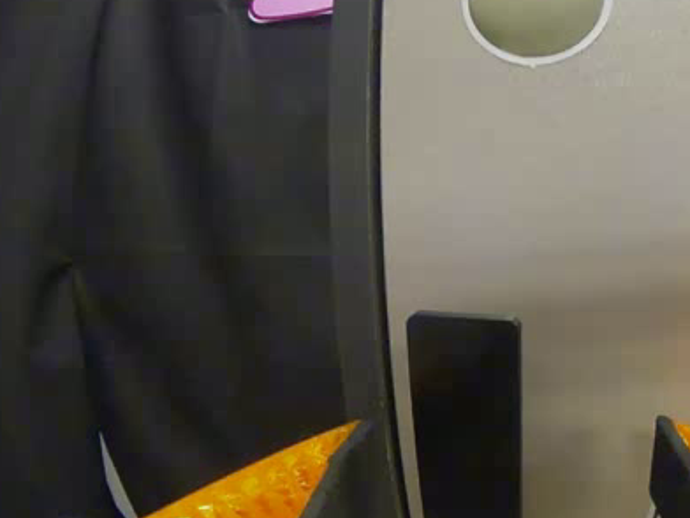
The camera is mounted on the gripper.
- What's the depth to pixel <622, 318>? (Unit: centimetres)
- about 15.0 centimeters
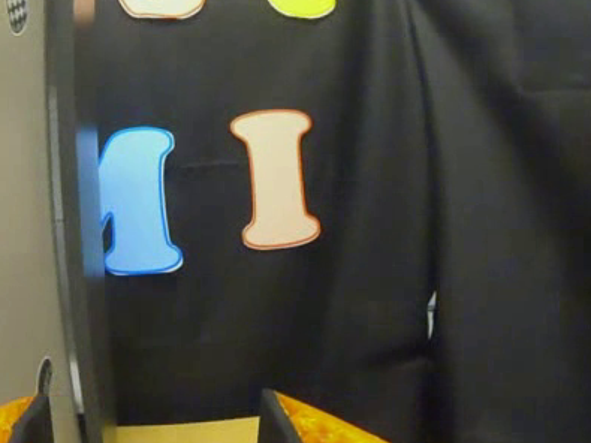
- What's the depth to pixel <307, 306>? (Unit: centimetres)
- about 34.3 centimeters
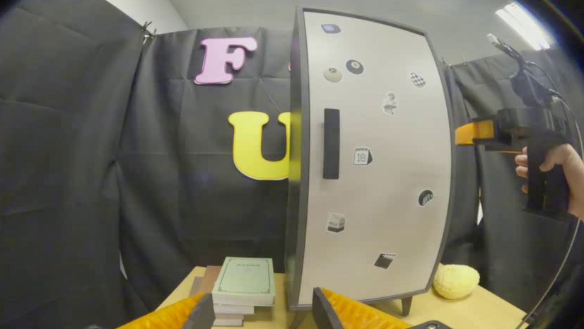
- What's the depth to pixel <78, 175>? (Unit: centimetres)
- about 57.9 centimeters
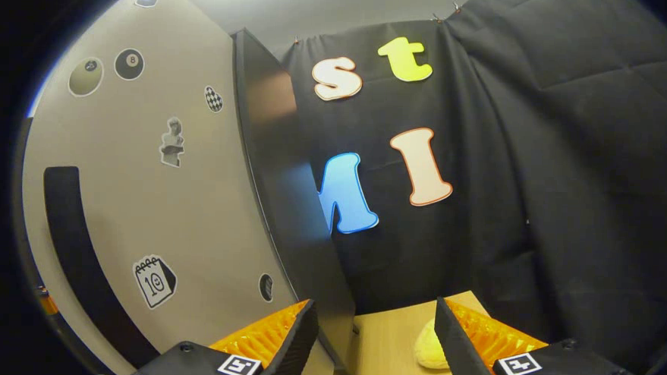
- What's the depth to pixel <411, 255>? (Unit: centimetres)
- about 28.0 centimeters
